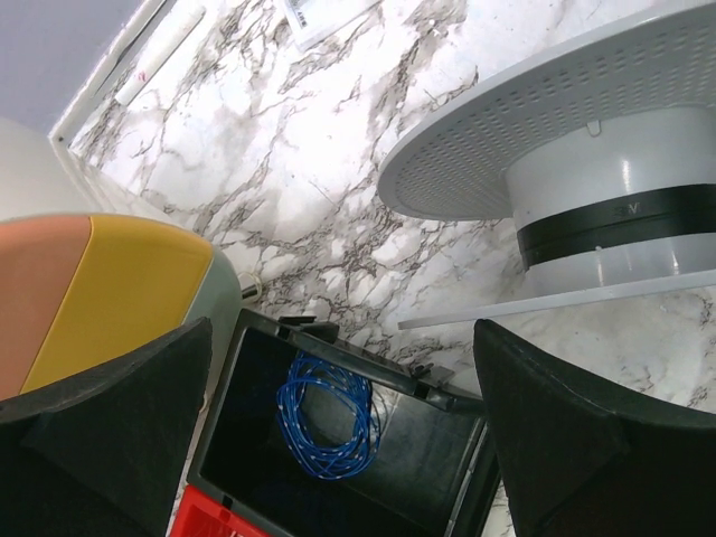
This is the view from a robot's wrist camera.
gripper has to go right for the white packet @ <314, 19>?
No

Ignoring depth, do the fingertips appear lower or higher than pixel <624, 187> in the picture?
Lower

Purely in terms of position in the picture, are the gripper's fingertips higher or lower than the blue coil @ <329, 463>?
Higher

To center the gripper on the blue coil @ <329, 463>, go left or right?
left

